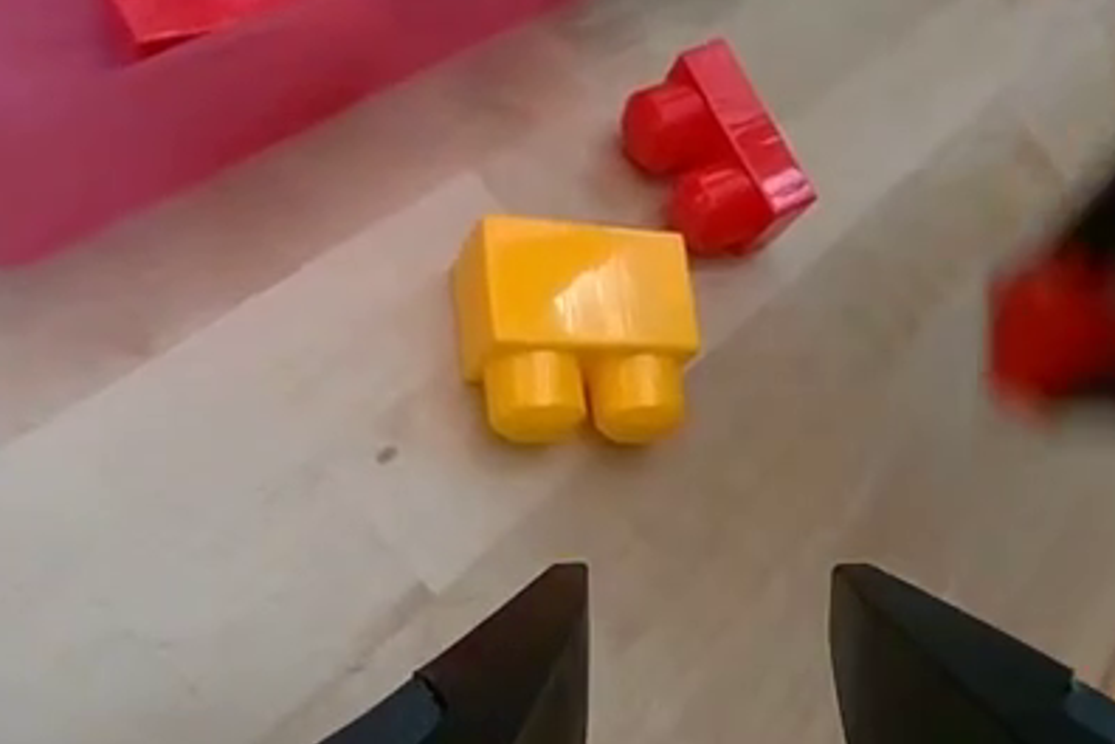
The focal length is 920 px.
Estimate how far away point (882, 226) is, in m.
0.363
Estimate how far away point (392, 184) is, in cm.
27.8
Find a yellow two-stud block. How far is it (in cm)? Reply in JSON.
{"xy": [575, 311], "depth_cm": 25.6}
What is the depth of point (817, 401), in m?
0.323
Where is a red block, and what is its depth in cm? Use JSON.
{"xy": [702, 131], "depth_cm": 30.2}
